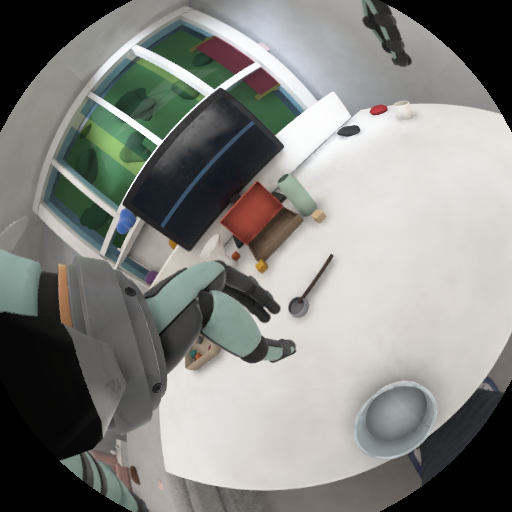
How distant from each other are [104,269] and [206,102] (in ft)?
2.357

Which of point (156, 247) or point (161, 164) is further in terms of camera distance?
point (156, 247)

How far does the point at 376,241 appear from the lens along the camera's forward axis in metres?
0.275

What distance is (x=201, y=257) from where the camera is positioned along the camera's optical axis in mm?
582

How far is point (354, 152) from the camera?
46.6 centimetres

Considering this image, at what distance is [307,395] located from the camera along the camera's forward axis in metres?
0.209

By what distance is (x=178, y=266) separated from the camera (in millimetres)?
773

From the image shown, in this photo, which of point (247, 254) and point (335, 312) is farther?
point (247, 254)

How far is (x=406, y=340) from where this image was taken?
6.02 inches

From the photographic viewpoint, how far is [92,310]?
0.025 meters

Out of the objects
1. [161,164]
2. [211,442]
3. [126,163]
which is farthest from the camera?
[126,163]

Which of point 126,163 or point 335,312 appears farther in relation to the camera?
point 126,163

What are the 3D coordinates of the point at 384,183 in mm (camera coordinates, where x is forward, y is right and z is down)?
(315, 320, -180)

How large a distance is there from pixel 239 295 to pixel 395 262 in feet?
0.871

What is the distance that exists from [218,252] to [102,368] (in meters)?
0.544

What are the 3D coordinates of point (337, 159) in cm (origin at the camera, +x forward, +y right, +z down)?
(52.2, 30.6, -36.3)

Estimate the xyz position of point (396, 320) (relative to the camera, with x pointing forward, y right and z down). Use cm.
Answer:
(18.1, 20.9, 9.6)

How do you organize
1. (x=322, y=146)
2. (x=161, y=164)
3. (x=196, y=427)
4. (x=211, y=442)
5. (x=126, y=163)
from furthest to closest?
1. (x=126, y=163)
2. (x=322, y=146)
3. (x=161, y=164)
4. (x=196, y=427)
5. (x=211, y=442)

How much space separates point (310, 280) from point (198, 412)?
487 millimetres

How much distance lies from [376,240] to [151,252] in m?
1.382

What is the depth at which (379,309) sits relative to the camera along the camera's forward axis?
21.2 centimetres

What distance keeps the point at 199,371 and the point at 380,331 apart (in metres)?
0.502

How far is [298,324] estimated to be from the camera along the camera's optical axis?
1.021 feet
